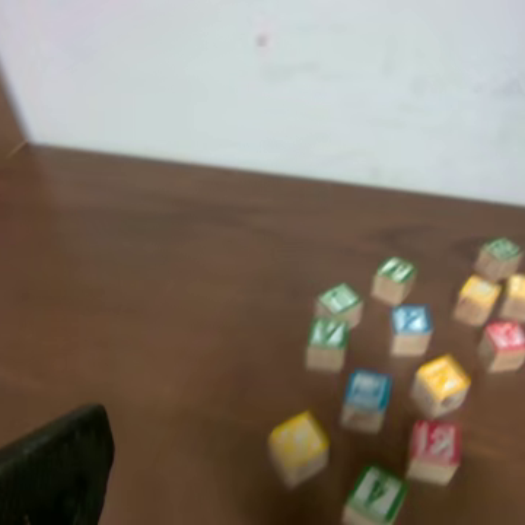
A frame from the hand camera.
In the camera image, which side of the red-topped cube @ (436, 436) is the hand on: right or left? left
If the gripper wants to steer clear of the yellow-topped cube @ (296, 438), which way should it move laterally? right
